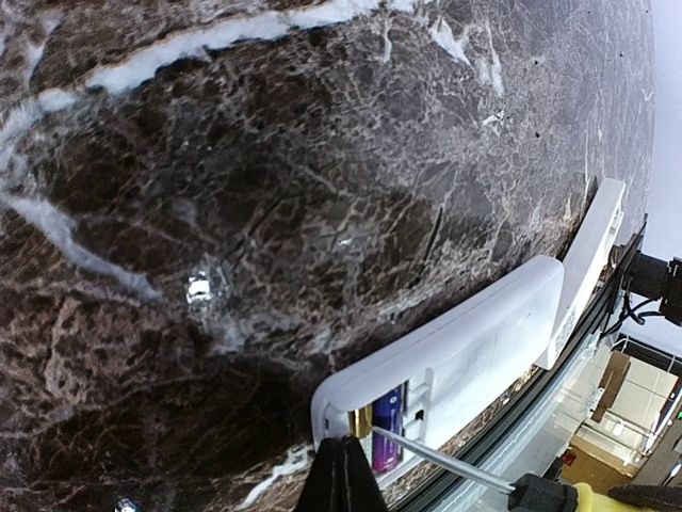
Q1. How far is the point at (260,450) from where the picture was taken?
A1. 9.2 cm

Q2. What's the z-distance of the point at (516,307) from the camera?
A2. 12.3 cm

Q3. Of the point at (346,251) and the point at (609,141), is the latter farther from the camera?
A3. yep

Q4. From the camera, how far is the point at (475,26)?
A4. 9.6 cm

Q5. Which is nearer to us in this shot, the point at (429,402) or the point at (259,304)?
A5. the point at (259,304)

